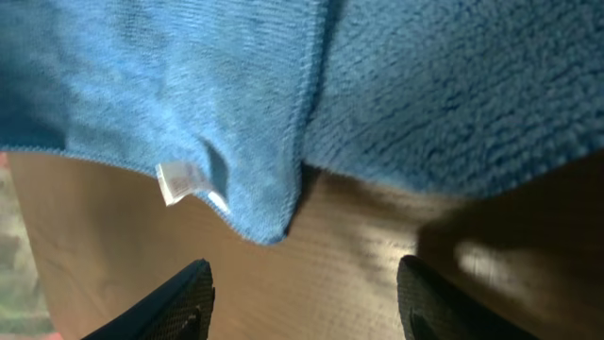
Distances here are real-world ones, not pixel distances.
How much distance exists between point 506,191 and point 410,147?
1.01 inches

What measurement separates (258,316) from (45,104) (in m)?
0.172

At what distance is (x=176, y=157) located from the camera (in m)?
0.160

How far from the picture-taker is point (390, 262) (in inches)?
4.02

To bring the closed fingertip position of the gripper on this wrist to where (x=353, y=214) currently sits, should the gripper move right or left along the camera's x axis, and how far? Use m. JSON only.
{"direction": "right", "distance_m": 0.019}

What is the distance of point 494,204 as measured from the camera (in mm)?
79

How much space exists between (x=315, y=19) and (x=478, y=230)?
0.077 meters

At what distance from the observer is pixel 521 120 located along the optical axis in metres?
0.069

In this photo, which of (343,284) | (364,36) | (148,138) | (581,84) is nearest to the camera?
(581,84)

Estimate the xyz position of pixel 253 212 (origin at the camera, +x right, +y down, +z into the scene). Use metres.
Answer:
(-0.020, 0.019, 0.133)

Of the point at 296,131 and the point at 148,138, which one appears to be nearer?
the point at 296,131

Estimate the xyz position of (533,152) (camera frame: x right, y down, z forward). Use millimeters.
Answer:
(54, -4, 69)

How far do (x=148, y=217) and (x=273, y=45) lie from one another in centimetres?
17.5

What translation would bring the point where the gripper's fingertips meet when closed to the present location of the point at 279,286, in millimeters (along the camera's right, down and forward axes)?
(-9, 20, 47)

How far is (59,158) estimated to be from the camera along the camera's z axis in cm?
35.7

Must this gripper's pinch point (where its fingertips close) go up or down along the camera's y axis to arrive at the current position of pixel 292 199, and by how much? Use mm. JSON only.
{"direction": "up", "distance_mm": 23}

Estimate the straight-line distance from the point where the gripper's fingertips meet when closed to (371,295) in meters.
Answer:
0.032

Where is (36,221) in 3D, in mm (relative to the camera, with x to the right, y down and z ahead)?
(-483, 97, 557)

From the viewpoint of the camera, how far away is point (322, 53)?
0.318ft

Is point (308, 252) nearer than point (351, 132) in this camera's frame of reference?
No

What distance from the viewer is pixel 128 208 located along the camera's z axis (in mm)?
246

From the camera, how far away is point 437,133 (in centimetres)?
8.1

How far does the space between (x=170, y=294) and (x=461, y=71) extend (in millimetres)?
90

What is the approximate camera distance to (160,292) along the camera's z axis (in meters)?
0.074

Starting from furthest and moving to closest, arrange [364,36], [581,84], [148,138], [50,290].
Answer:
[50,290] → [148,138] → [364,36] → [581,84]

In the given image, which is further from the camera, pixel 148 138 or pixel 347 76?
pixel 148 138

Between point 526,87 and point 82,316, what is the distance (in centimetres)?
58.8
